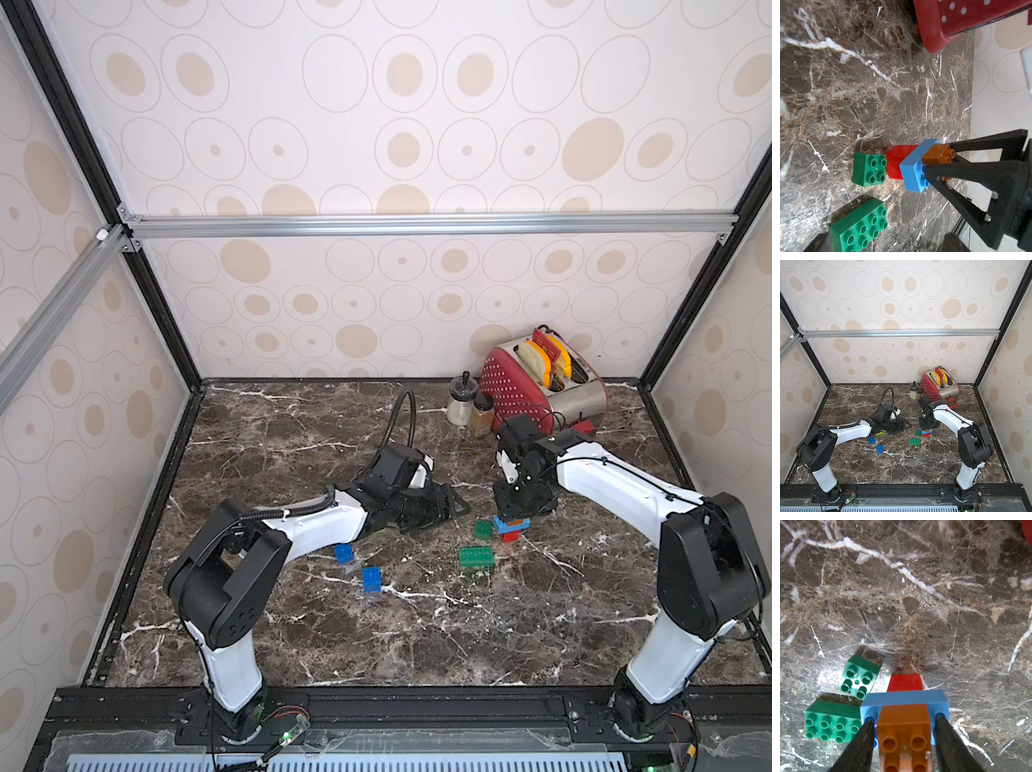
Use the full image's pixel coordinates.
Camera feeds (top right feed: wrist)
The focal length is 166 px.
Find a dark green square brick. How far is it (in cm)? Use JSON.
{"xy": [869, 169], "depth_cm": 17.4}
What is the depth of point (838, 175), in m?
0.169
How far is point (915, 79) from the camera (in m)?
0.261
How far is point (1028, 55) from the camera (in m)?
0.101
